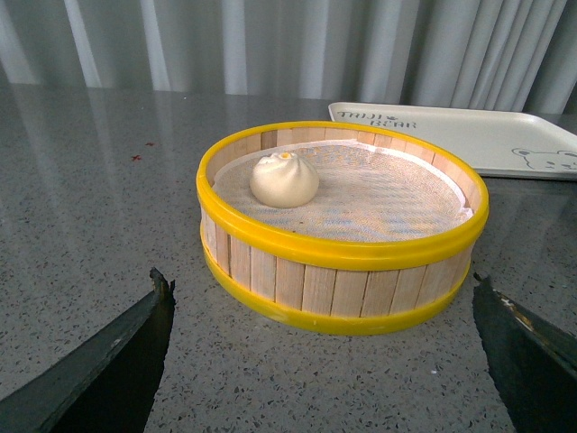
To line the yellow-rimmed wooden steamer basket located at column 343, row 262 up with the gripper, the robot's other arm would have to move it in this image to the left.
Against the yellow-rimmed wooden steamer basket located at column 343, row 262, in depth from the camera, the small white bun located at column 284, row 179 is farther.
The small white bun located at column 284, row 179 is the target; the vertical direction the yellow-rimmed wooden steamer basket located at column 343, row 262 needs to travel in the image is up.
